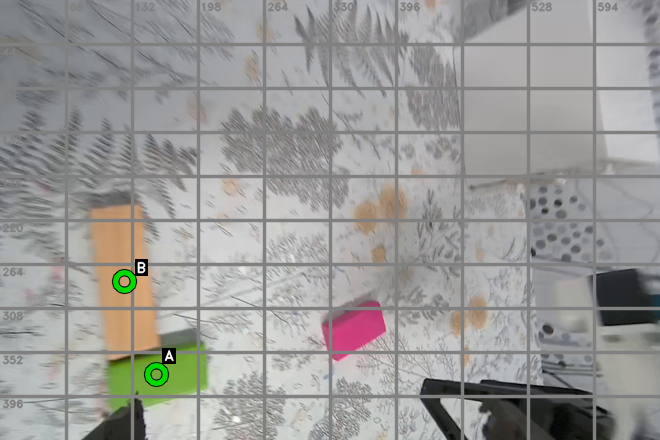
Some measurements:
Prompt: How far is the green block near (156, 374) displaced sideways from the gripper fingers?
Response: 0.097 m to the left.

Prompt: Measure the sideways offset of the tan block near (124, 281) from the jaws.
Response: 0.115 m to the left.

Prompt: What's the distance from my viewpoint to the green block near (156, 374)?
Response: About 0.229 m.

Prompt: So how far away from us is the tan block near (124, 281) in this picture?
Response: About 0.223 m.

